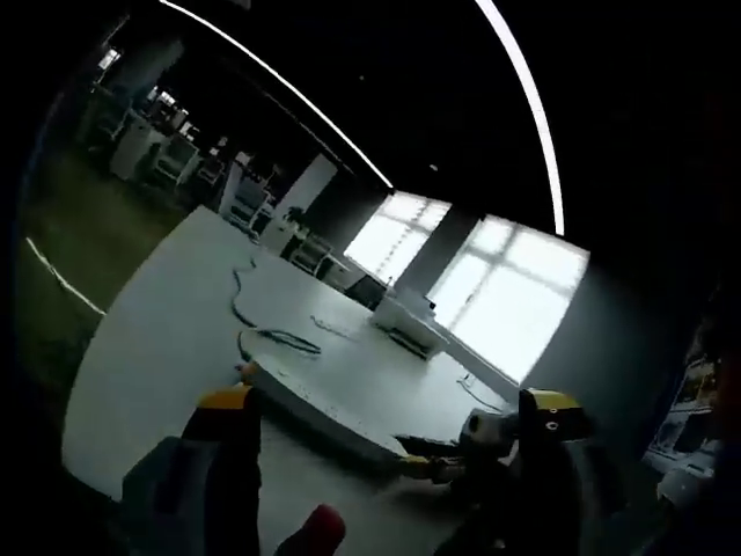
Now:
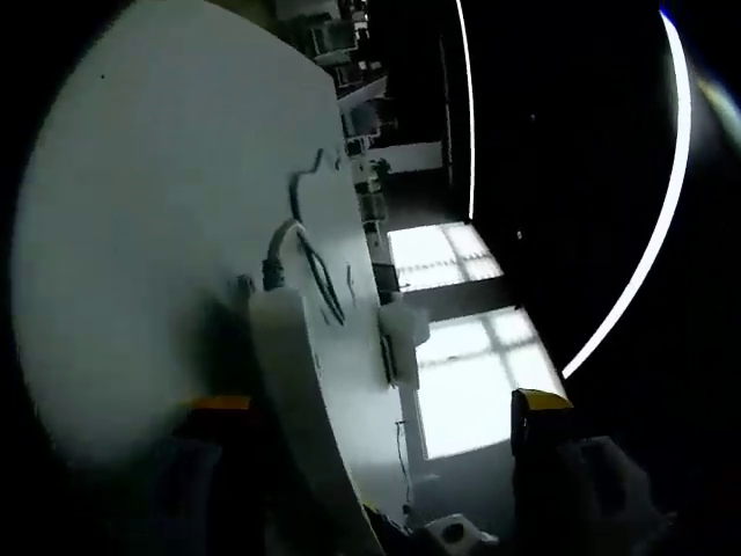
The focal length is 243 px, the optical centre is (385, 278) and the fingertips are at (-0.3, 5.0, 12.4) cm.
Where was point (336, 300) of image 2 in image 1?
[312, 341]
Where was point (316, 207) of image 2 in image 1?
[259, 304]
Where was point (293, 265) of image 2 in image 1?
[260, 348]
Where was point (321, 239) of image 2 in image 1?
[276, 319]
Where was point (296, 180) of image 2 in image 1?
[233, 302]
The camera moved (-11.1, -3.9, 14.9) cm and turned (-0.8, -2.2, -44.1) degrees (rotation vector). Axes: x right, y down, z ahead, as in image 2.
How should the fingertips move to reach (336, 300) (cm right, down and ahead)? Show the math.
In image 1: (312, 341)
Lens distortion: too large to triangulate
Depth ≈ 33.9 cm
Right of the camera ≈ -7.0 cm
Down from the camera ≈ 3.1 cm
From the fingertips = (right, down, depth) - fingertips = (-7.0, 3.1, 33.9) - (-0.3, 5.0, 12.4) = (-6.7, -1.9, 21.5) cm
Is that point where the fingertips would close? no
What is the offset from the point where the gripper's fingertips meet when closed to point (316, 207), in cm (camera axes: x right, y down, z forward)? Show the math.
In image 1: (259, 304)
Lens distortion: too large to triangulate
Depth ≈ 32.6 cm
Right of the camera ≈ -9.8 cm
Down from the camera ≈ -10.0 cm
From the fingertips = (right, down, depth) - fingertips = (-9.8, -10.0, 32.6) - (-0.3, 5.0, 12.4) = (-9.5, -15.0, 20.2) cm
Is that point where the fingertips would close? no
